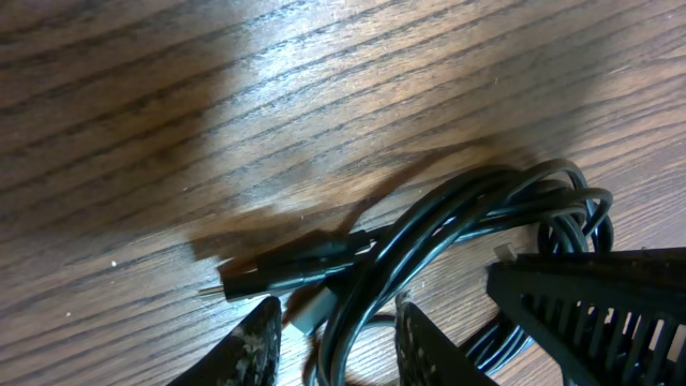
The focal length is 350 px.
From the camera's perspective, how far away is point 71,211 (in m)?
0.087

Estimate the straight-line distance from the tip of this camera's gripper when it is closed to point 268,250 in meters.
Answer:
0.035

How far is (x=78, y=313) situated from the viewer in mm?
99

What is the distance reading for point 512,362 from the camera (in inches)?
8.68

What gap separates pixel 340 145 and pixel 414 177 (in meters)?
0.033

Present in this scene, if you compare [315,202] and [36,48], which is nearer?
[36,48]

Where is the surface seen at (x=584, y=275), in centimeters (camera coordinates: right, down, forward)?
(7.8, 2.6, 11.2)

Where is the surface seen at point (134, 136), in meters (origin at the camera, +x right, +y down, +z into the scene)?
(-0.052, -0.014, 0.086)

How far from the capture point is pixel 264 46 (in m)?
0.089

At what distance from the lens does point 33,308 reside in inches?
3.67

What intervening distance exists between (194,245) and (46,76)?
2.12 inches

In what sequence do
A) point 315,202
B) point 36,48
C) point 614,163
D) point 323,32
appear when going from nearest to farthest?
1. point 36,48
2. point 323,32
3. point 315,202
4. point 614,163

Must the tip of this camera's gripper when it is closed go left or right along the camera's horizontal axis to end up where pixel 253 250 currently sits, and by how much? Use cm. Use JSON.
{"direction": "left", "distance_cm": 2.8}

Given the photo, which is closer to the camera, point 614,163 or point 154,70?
point 154,70

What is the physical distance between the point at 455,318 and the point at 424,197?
0.275 ft

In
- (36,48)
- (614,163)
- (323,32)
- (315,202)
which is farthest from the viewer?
(614,163)

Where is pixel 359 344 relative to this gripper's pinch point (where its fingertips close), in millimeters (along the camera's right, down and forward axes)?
(8, 33, 58)

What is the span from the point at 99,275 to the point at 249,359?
0.197ft

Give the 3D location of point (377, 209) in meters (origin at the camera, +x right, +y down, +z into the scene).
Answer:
(0.012, 0.006, 0.126)

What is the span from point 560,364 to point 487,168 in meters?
0.075

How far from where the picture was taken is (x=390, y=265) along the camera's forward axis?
11.9 centimetres

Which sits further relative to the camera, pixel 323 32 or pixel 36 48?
pixel 323 32

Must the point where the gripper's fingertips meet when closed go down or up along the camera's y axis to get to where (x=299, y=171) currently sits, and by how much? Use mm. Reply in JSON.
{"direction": "up", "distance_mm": 41}

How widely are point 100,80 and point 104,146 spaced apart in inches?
0.61

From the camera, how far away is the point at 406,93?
111mm

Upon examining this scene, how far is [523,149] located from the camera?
0.144 meters

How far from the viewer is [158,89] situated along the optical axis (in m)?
0.084
